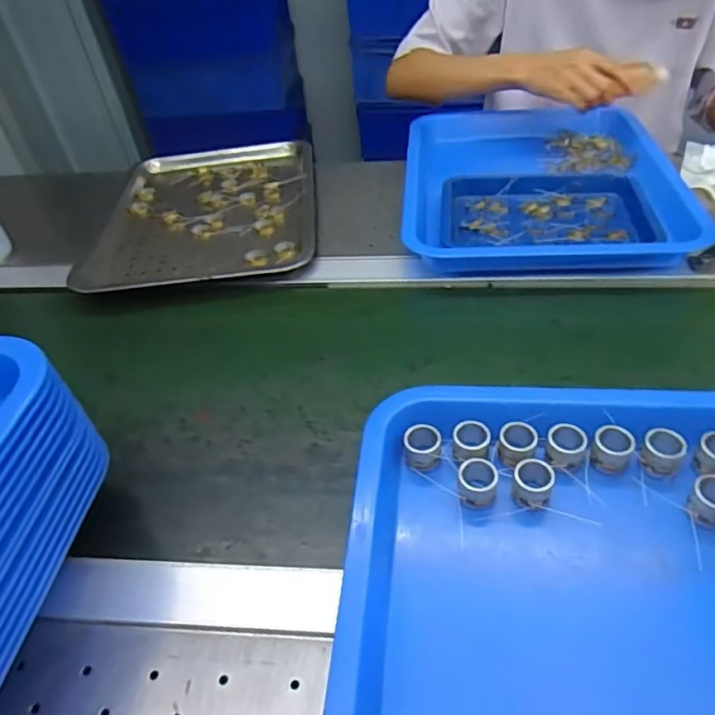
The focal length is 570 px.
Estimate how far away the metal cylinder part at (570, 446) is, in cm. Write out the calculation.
Opposite edges: (567, 423), (568, 470)
Physical span: about 3.1 cm
Span in the image = sqrt((568 - 567)^2 + (470 - 423)^2) = 47 px
Depth = focal length * physical span / span in the image = 570 * 3.1 / 47 = 37.6 cm
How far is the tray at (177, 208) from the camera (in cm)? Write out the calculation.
Opposite edges: (70, 270), (317, 245)
Physical span: about 30.1 cm
Span in the image = sqrt((317 - 70)^2 + (270 - 245)^2) = 248 px
Depth = focal length * physical span / span in the image = 570 * 30.1 / 248 = 69.2 cm
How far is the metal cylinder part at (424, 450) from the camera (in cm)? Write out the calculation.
Opposite edges: (422, 423), (422, 471)
Physical span: about 3.2 cm
Span in the image = 471 - 423 = 48 px
Depth = focal length * physical span / span in the image = 570 * 3.2 / 48 = 38.0 cm
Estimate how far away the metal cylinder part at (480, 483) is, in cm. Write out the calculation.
Opposite edges: (477, 457), (477, 508)
Physical span: about 3.3 cm
Span in the image = 508 - 457 = 51 px
Depth = focal length * physical span / span in the image = 570 * 3.3 / 51 = 36.9 cm
